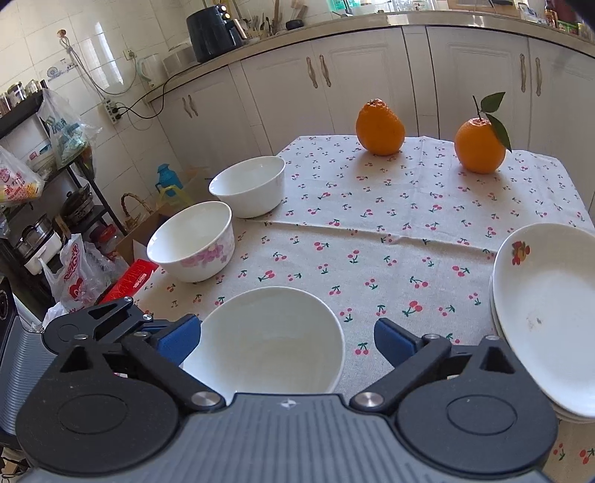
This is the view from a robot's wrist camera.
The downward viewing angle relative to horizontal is 39°.
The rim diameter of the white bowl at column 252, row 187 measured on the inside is 10.4 centimetres.
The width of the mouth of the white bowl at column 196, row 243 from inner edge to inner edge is 10.4 centimetres.
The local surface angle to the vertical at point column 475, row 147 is 10°.
